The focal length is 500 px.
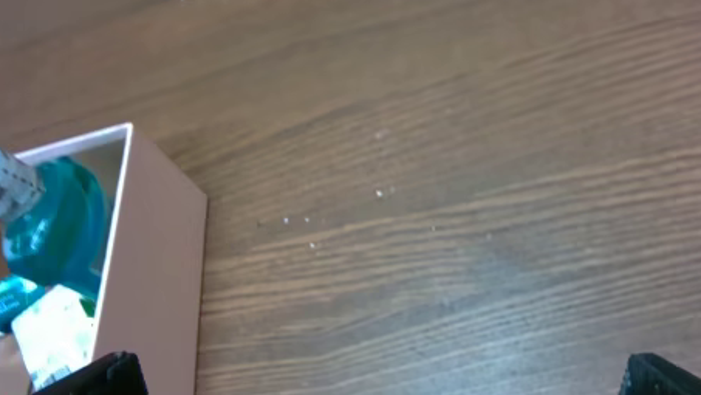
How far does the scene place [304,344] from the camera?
34.2 centimetres

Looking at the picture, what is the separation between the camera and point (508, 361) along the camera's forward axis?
298mm

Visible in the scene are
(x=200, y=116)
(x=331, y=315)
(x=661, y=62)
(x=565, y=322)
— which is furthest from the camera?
(x=200, y=116)

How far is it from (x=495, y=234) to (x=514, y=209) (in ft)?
0.08

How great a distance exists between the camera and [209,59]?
52.9cm

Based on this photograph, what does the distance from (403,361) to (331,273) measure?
3.23 inches

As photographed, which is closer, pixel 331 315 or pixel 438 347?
pixel 438 347

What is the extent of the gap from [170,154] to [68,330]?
176mm

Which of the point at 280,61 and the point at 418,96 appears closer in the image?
the point at 418,96

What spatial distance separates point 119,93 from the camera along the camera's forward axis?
21.46 inches

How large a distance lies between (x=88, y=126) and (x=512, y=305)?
455 millimetres

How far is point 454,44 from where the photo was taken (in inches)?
17.35

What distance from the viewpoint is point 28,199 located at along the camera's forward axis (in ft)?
0.88

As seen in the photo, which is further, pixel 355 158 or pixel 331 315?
pixel 355 158

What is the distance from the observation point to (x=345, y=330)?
0.34m

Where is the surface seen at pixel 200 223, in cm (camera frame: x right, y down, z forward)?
(-11.9, 2.1, 40.6)

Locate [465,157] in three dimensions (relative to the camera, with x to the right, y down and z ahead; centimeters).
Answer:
(8.8, -3.1, 37.9)

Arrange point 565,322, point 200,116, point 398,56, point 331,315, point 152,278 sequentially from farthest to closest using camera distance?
1. point 200,116
2. point 398,56
3. point 331,315
4. point 152,278
5. point 565,322

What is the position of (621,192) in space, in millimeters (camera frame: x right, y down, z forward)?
(183, -3, 329)

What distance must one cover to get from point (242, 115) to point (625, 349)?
0.36 metres

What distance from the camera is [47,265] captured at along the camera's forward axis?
0.911ft

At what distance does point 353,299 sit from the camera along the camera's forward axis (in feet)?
1.14

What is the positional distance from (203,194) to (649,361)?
38.1 centimetres
